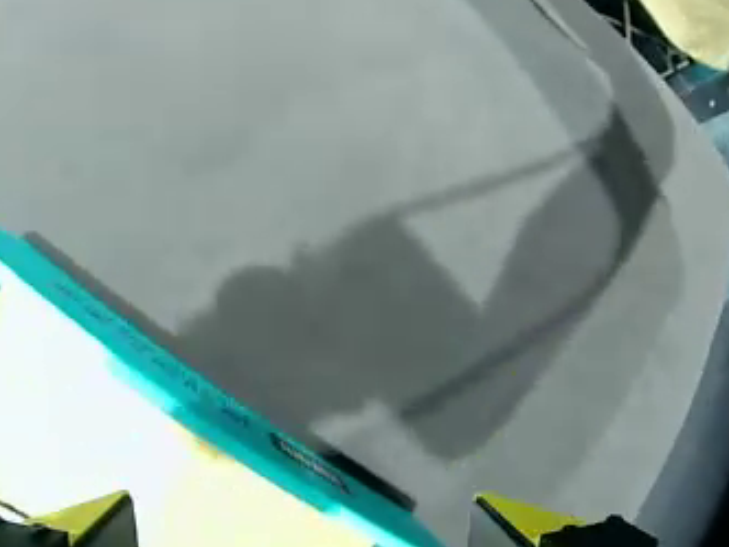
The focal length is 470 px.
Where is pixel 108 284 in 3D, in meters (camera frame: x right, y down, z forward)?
(-0.182, 0.004, 0.298)

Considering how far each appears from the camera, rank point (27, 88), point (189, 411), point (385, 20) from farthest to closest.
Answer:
point (385, 20) > point (27, 88) > point (189, 411)

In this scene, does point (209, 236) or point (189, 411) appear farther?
point (209, 236)

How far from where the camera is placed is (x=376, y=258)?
13.94 inches

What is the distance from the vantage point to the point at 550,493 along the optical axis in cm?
36.8

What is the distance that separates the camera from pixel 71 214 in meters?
0.298

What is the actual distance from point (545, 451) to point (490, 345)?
0.373 ft

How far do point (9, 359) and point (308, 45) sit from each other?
349mm

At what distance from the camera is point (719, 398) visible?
4.652ft

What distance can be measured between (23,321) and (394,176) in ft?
1.007

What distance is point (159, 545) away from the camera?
272 millimetres

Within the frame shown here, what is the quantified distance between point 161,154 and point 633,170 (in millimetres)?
471

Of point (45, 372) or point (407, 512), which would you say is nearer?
point (45, 372)

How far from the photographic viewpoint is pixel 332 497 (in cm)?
19.2

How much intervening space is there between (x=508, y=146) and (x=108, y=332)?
0.358 meters

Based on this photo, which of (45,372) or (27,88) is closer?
(45,372)

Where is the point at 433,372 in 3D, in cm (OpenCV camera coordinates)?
(5.4, 7.6, 35.3)

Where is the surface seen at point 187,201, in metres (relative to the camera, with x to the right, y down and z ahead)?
(-0.128, -0.056, 0.323)

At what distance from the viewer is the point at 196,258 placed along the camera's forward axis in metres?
0.319

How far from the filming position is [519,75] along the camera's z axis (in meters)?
0.424

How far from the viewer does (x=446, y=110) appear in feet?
1.289

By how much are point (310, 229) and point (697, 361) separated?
0.473 m

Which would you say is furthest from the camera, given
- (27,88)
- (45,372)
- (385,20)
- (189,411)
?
(385,20)
